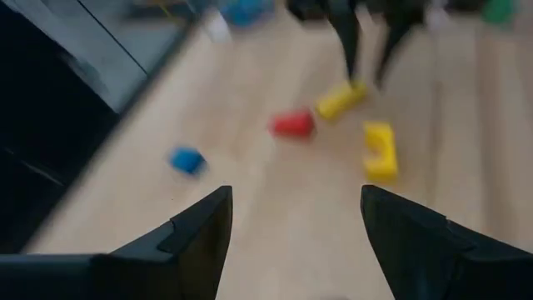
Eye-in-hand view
In a left-right flipped copy of this image, is the yellow block @ column 339, row 101 to the left or right of the gripper?
left
If the gripper drifted off the blue block @ column 187, row 161 and ended up over the red block @ column 293, row 124, which way did it drift, right or left?
right
Looking through the camera, which side of the yellow block @ column 339, row 101 does the blue block @ column 187, row 161 sit on, right or left?
left
If a horizontal line sweeps up the photo from its bottom edge, which would it touch first, the blue block @ column 187, row 161 or the yellow block @ column 339, row 101?
the blue block
